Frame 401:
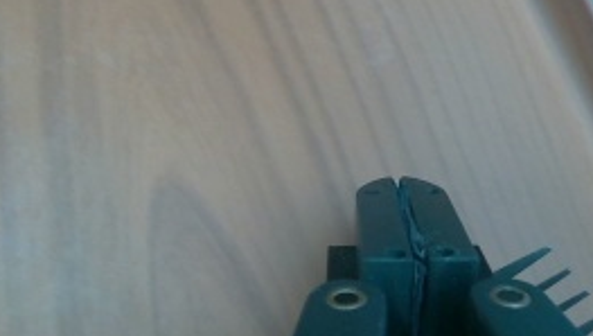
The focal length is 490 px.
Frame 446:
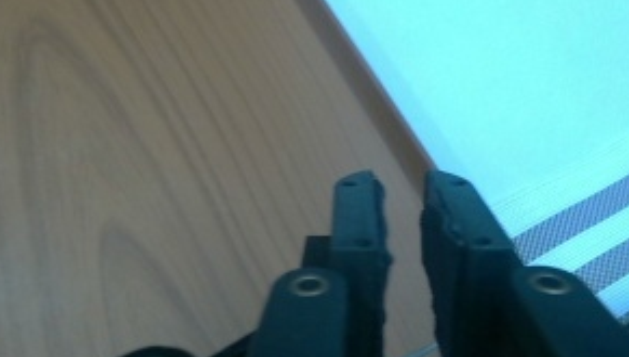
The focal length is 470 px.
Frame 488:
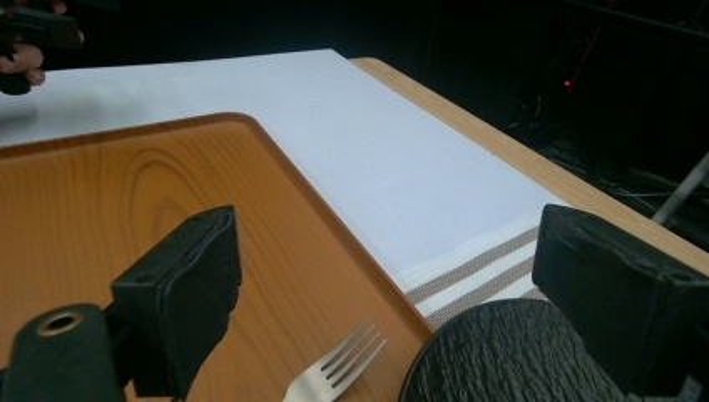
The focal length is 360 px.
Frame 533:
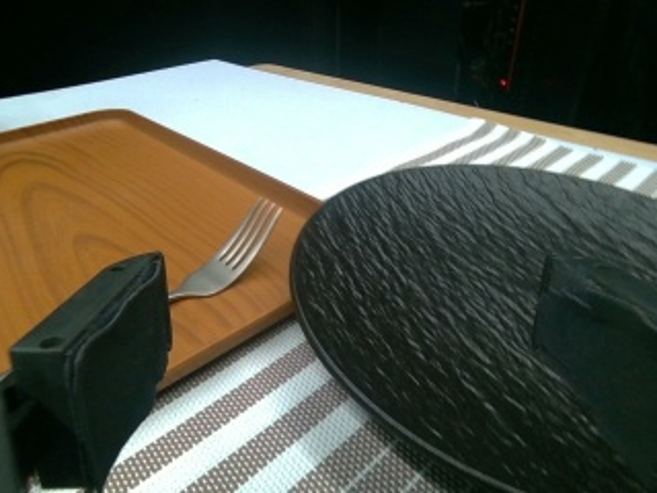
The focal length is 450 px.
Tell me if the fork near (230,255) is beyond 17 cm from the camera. yes
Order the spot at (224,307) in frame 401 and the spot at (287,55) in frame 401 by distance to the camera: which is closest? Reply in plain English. When the spot at (224,307) in frame 401 and the spot at (287,55) in frame 401 are compared by distance to the camera, the closer is the spot at (224,307) in frame 401.
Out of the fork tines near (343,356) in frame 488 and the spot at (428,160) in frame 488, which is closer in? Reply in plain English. Of the fork tines near (343,356) in frame 488 and the spot at (428,160) in frame 488, nearest the camera position is the fork tines near (343,356) in frame 488.
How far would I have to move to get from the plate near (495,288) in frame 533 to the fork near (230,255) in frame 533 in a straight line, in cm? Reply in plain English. The plate near (495,288) in frame 533 and the fork near (230,255) in frame 533 are 13.3 cm apart.
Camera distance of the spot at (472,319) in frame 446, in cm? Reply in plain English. The spot at (472,319) in frame 446 has a depth from the camera of 7.6 cm.
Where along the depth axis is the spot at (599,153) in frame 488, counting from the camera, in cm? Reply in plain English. Measured from the camera, the spot at (599,153) in frame 488 is 152.3 cm away.
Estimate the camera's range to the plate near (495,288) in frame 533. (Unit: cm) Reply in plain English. The plate near (495,288) in frame 533 lies at roughly 20.0 cm from the camera.
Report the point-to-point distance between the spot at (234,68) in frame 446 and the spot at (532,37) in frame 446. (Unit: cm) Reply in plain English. As the crow flies, the spot at (234,68) in frame 446 to the spot at (532,37) in frame 446 is 15.0 cm.
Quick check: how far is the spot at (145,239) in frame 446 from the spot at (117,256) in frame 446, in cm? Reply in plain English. A string stretched from the spot at (145,239) in frame 446 to the spot at (117,256) in frame 446 would measure 1.1 cm.
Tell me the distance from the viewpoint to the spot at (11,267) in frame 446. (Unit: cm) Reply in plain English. The camera is separated from the spot at (11,267) in frame 446 by 16.9 cm.
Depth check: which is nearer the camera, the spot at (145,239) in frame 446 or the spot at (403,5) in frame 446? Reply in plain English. Of the two, the spot at (145,239) in frame 446 and the spot at (403,5) in frame 446, the one nearest the camera is the spot at (145,239) in frame 446.
